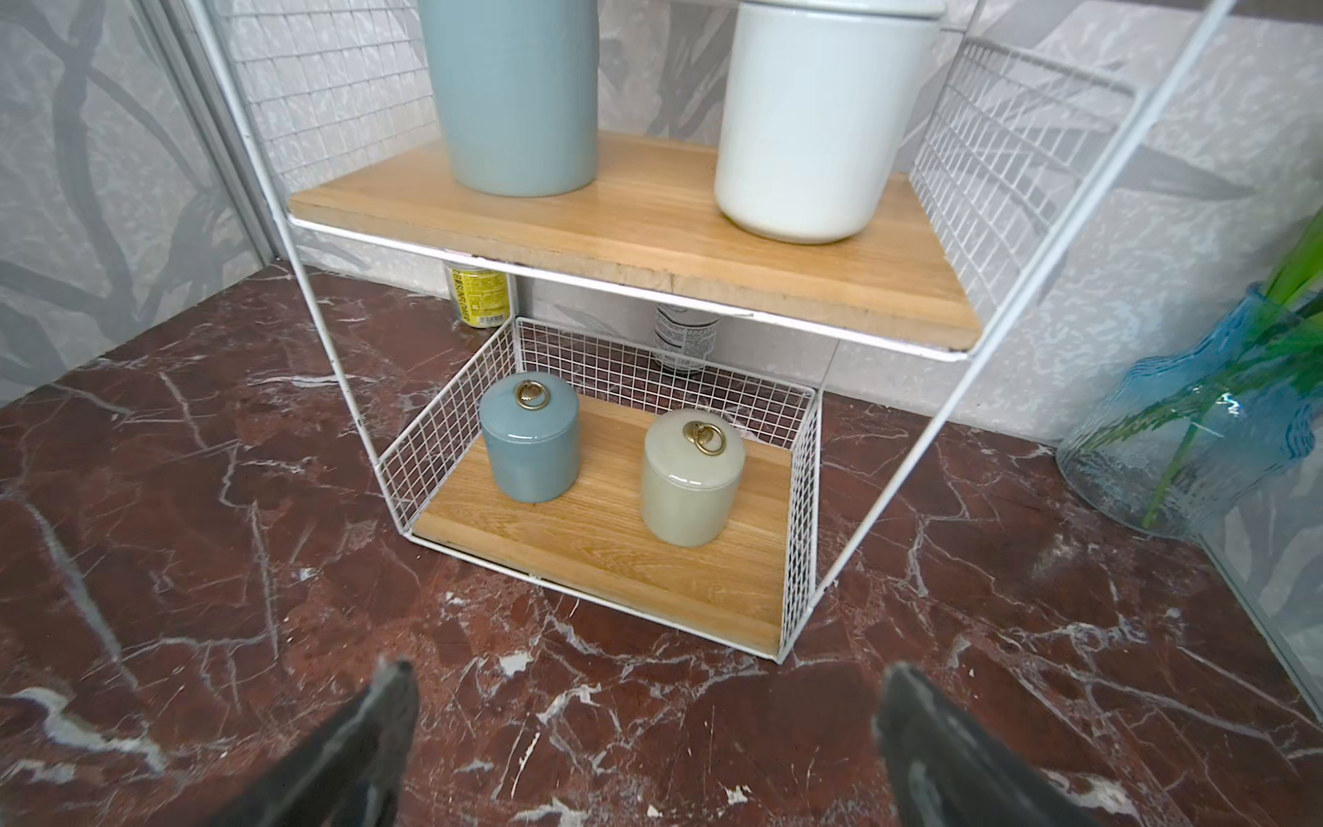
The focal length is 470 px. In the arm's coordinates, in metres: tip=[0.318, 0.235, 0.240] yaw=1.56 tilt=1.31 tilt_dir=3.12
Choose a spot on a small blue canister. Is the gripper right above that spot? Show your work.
Small blue canister: at (528, 442)
Where the gripper would land: below the image
Gap right in the image ≈ -0.082 m
Gap up in the image ≈ 0.208 m
Image right, in the arm's axes = (cos(yaw), sin(yaw)) = (cos(1.56), sin(1.56)) = (0.011, 1.000)
Image up, in the arm's axes = (-sin(yaw), cos(yaw)) = (-1.000, 0.011)
Move = gap right × image right + gap up × image up = -0.082 × (0.011, 1.000) + 0.208 × (-1.000, 0.011) = (-0.209, -0.080) m
New position = tip + move = (0.318, 0.235) + (-0.209, -0.080) = (0.109, 0.155) m
Distance to move = √((-0.209)² + (-0.080)²) = 0.224 m
Lined up (within 0.02 m)? 0.224 ≥ 0.02, so no
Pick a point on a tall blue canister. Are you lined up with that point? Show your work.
Tall blue canister: at (518, 94)
Where the gripper would land: below the image
Gap right in the image ≈ -0.061 m
Gap up in the image ≈ 0.207 m
Image right, in the arm's axes = (cos(yaw), sin(yaw)) = (cos(1.56), sin(1.56)) = (0.011, 1.000)
Image up, in the arm's axes = (-sin(yaw), cos(yaw)) = (-1.000, 0.011)
Move = gap right × image right + gap up × image up = -0.061 × (0.011, 1.000) + 0.207 × (-1.000, 0.011) = (-0.208, -0.059) m
New position = tip + move = (0.318, 0.235) + (-0.208, -0.059) = (0.110, 0.176) m
Distance to move = √((-0.208)² + (-0.059)²) = 0.216 m
Lined up (within 0.02 m)? 0.216 ≥ 0.02, so no
